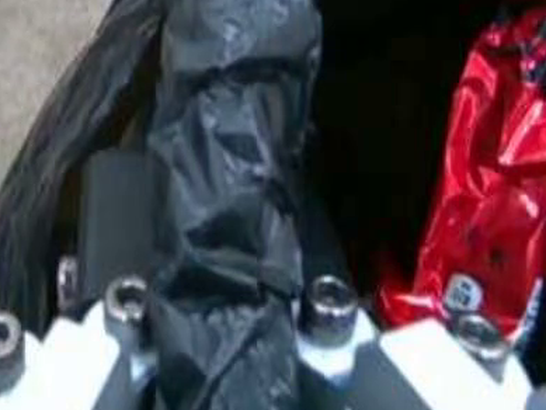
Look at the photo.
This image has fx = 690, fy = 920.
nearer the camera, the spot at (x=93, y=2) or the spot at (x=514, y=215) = spot at (x=514, y=215)
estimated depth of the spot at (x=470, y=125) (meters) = 0.225
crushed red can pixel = (x=543, y=111)
